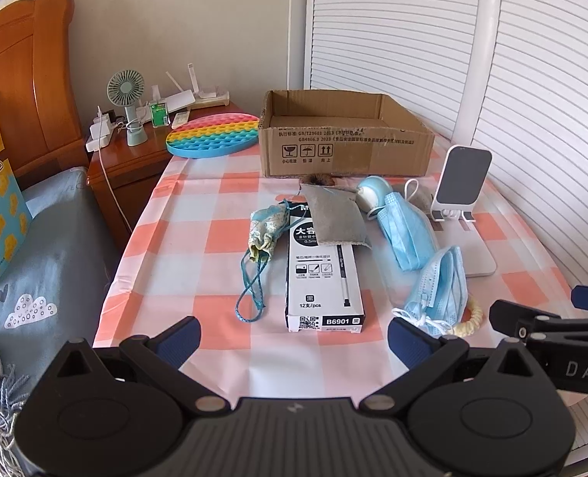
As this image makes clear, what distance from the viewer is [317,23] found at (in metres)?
0.853

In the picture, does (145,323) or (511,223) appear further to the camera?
(511,223)

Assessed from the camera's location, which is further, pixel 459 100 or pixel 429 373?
pixel 459 100

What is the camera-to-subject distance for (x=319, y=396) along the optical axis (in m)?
0.189

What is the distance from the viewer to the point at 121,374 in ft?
0.243

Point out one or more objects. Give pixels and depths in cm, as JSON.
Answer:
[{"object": "floral drawstring bag", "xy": [265, 227], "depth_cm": 29.6}, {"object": "grey fabric pouch", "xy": [331, 218], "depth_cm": 29.0}, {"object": "table", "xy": [229, 377], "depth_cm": 20.0}, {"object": "open cardboard box", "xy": [344, 146], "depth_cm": 37.9}, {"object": "rainbow bubble toy", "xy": [213, 134], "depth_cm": 50.9}]

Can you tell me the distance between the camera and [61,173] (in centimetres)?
62.8

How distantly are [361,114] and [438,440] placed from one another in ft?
2.104

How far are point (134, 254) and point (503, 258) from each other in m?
0.450

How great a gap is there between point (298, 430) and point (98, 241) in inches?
27.75

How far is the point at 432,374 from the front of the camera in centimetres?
6.5

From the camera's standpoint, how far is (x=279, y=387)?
0.638ft

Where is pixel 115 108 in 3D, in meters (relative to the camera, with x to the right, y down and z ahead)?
(-0.628, -0.470, 0.799)

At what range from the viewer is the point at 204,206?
0.363 meters

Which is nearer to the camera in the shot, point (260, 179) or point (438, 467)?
point (438, 467)

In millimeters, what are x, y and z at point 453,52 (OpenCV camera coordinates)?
(362, -432, 477)

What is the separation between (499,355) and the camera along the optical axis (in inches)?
2.57

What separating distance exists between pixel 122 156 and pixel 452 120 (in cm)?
81.6
